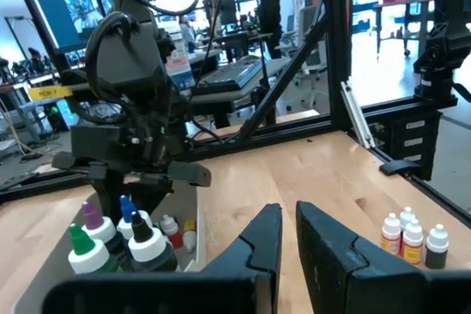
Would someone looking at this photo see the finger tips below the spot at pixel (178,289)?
No.
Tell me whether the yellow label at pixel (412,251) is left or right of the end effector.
The yellow label at pixel (412,251)? right.
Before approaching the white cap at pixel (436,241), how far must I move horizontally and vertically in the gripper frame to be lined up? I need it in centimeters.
You'd move 15.5 cm right and 10.5 cm down.
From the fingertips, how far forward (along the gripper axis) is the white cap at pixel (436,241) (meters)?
The white cap at pixel (436,241): 0.124 m.
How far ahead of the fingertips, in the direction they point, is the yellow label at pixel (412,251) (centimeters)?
Roughly 13.7 cm.
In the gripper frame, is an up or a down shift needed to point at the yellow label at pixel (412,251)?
Shift down.
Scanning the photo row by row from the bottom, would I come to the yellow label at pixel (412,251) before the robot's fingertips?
Yes.
